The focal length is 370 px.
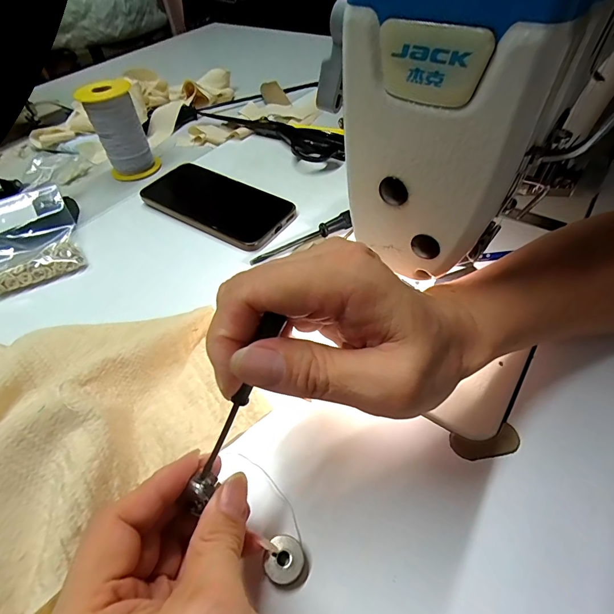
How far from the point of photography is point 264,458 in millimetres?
224

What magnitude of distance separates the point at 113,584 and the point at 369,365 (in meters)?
0.122

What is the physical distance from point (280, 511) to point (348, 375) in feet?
0.381

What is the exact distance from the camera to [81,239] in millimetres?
367

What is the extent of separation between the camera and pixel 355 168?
19.3cm

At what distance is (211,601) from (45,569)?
9.8 centimetres

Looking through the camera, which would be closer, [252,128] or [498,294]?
[498,294]

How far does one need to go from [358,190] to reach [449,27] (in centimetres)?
8.2

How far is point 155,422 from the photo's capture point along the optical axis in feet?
0.782

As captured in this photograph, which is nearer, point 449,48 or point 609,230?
point 449,48

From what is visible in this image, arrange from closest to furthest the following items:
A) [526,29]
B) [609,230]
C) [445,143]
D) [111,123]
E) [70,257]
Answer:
[526,29]
[445,143]
[609,230]
[70,257]
[111,123]

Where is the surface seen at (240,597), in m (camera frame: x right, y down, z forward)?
(-0.024, 0.105, 0.135)

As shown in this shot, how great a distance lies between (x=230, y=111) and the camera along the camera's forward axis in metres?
0.553

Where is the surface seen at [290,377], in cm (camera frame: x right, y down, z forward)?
(-0.6, 2.7, 14.3)

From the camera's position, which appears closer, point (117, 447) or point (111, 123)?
point (117, 447)

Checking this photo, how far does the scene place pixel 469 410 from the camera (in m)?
0.235

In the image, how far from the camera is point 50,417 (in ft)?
0.676

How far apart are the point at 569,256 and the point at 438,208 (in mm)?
103

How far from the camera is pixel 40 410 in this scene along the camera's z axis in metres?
0.206

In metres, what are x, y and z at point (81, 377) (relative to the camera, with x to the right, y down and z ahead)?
(-0.137, 0.043, 0.226)

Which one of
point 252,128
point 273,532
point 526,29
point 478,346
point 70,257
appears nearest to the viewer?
point 526,29

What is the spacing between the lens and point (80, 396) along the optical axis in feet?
0.714
